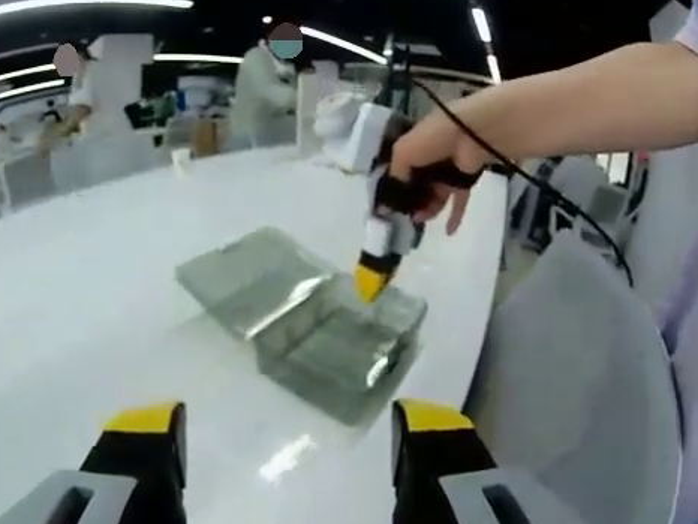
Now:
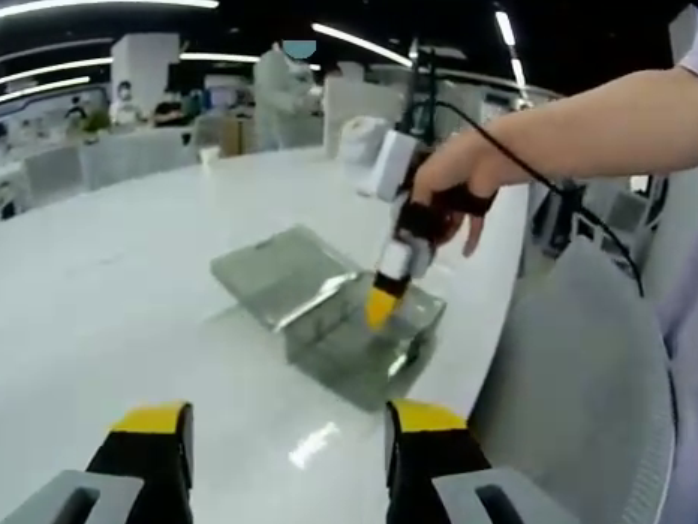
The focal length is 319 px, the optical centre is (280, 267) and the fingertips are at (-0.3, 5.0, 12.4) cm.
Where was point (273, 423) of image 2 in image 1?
[250, 435]
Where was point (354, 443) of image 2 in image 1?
[334, 455]
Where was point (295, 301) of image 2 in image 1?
[266, 308]
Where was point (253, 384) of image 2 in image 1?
[227, 395]
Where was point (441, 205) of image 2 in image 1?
[421, 180]
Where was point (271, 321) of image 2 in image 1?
[241, 329]
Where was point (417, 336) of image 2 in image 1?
[397, 340]
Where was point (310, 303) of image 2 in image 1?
[282, 309]
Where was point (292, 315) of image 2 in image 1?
[263, 322]
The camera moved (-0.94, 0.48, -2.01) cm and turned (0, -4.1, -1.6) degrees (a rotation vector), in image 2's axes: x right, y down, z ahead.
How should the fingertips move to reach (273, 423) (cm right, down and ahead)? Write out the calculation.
Match in image 1: (250, 435)
Lens distortion: too large to triangulate
Depth by eye ≈ 26.1 cm
Right of the camera ≈ -0.6 cm
Down from the camera ≈ 14.0 cm
Offset = (right, down, depth) - fingertips = (-0.6, 14.0, 26.1) - (-0.3, 5.0, 12.4) = (-0.3, 9.0, 13.7) cm
Would the fingertips close on that exact spot? no
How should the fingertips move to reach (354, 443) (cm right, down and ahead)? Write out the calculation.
Match in image 1: (334, 455)
Lens distortion: too large to triangulate
Depth by eye ≈ 23.9 cm
Right of the camera ≈ 6.3 cm
Down from the camera ≈ 15.2 cm
Offset = (right, down, depth) - fingertips = (6.3, 15.2, 23.9) - (-0.3, 5.0, 12.4) = (6.6, 10.2, 11.5) cm
Would the fingertips close on that exact spot? no
